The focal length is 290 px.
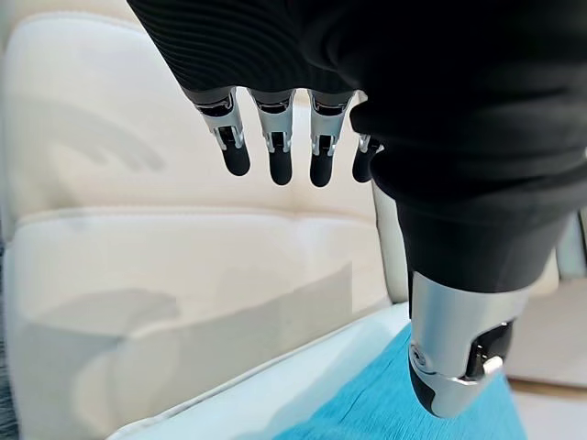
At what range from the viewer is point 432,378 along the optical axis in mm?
77

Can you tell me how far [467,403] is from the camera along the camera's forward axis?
7.8 centimetres

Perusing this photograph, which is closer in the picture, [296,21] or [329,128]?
[296,21]

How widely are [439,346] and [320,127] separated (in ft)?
0.389

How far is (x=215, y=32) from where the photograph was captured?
6.7cm

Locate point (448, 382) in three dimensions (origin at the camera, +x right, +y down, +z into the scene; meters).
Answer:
(0.038, 0.038, 0.074)

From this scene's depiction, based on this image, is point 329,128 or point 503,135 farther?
point 329,128

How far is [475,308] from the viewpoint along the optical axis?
0.060 m

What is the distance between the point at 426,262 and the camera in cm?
6.2

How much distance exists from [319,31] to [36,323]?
0.264m

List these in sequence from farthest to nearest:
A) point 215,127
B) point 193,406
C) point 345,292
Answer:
point 345,292 → point 193,406 → point 215,127

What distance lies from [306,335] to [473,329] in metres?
0.306

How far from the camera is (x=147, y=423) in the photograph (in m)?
0.221

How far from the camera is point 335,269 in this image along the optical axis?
0.410 m

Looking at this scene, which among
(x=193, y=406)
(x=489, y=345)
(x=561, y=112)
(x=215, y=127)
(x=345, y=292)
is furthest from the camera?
(x=345, y=292)

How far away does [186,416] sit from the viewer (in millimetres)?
232

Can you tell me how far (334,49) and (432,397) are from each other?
9.1 cm

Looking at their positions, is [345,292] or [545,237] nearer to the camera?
[545,237]

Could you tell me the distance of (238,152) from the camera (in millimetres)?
161

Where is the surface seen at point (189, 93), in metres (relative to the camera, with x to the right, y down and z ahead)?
(-0.040, -0.051, 0.103)

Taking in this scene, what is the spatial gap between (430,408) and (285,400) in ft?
0.703

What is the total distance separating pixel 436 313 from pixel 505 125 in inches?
1.62

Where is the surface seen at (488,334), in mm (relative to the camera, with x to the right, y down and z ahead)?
(42, 22, 64)
